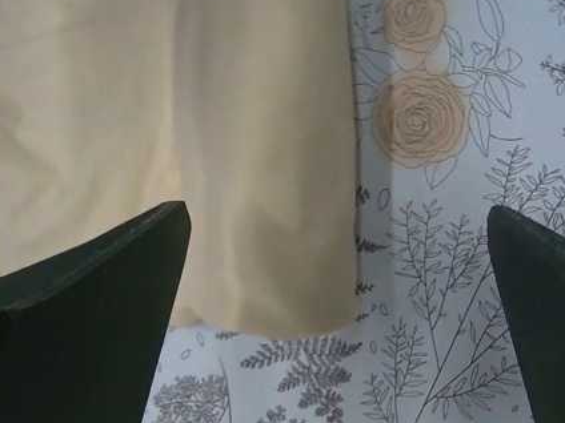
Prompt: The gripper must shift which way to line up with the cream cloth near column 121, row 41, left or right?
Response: Left

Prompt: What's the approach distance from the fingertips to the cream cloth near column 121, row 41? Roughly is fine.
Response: Around 13 cm

